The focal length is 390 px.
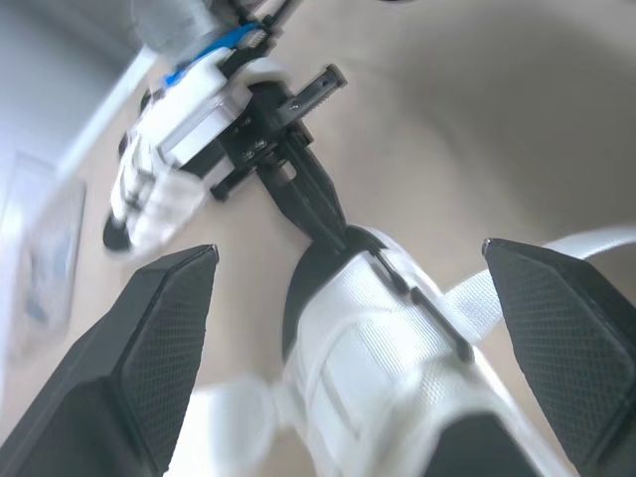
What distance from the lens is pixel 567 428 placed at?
0.072 meters

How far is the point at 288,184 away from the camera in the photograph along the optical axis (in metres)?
0.217

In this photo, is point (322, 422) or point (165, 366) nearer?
point (165, 366)

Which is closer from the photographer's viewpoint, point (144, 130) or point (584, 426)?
point (584, 426)

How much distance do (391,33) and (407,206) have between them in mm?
150

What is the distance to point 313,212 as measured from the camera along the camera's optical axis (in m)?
0.214

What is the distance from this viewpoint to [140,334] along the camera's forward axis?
0.205 ft

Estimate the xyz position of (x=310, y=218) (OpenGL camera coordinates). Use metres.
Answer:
(-0.005, 0.010, -0.215)

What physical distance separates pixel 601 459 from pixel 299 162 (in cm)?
17.7

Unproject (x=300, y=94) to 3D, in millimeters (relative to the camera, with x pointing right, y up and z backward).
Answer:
(-10, 70, -195)

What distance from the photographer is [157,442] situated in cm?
6.6

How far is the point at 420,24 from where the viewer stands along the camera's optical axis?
287 mm

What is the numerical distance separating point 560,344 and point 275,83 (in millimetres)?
174

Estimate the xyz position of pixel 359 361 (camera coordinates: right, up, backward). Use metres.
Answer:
(0.016, -0.052, -0.165)

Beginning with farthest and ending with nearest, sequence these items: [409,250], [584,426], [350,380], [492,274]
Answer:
[409,250] → [350,380] → [492,274] → [584,426]

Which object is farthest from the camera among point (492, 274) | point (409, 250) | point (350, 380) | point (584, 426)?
point (409, 250)

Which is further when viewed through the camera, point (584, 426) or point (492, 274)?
point (492, 274)

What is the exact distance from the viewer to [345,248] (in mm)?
212

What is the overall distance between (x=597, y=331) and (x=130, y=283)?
0.082 metres

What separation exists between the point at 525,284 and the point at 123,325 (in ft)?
0.262

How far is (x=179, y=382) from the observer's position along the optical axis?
7.4 cm

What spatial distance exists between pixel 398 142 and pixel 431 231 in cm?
7.1

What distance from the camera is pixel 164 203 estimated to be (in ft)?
0.637
